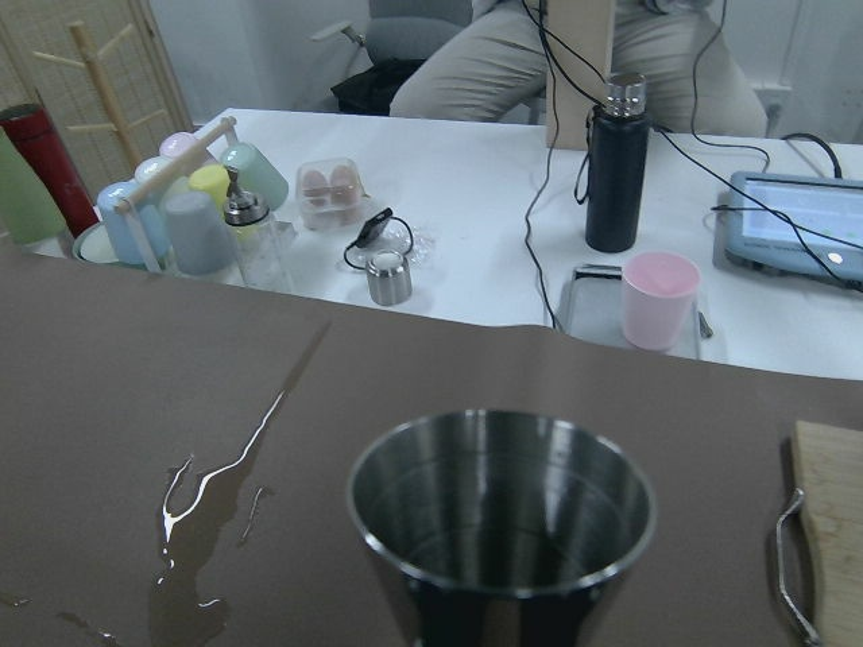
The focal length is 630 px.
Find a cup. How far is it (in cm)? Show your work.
Pixel: (661, 279)
Opposite edges: (622, 301), (693, 301)
Size in the image = 693 − 622 = 71 px
Actual size ≈ 6.7 cm
Depth = focal length × actual size / size in the image = 630 × 6.7 / 71 = 59.5 cm
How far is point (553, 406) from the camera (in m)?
0.532
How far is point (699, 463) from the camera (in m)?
0.479
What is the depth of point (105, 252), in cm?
89.3
